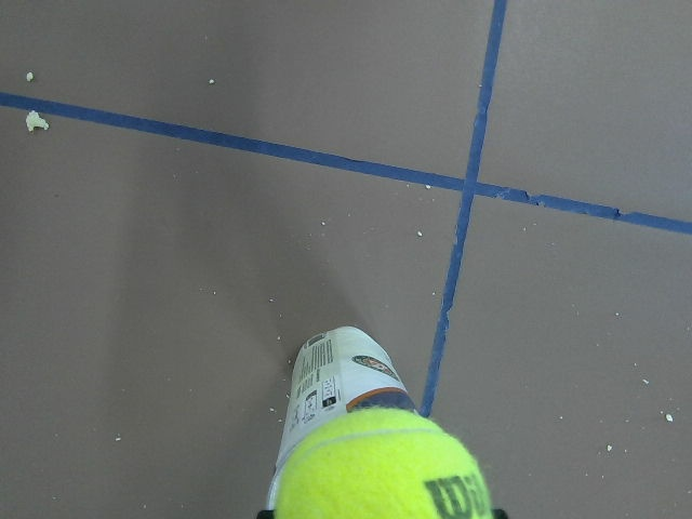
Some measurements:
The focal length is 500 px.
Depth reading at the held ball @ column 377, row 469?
5.6 inches.
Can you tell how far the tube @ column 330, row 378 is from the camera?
10.0 inches.
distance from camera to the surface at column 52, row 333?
15.6 inches.
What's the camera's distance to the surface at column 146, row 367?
15.8 inches.
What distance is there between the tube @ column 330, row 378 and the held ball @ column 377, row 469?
4.5 inches.
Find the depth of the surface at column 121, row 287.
15.6 inches.
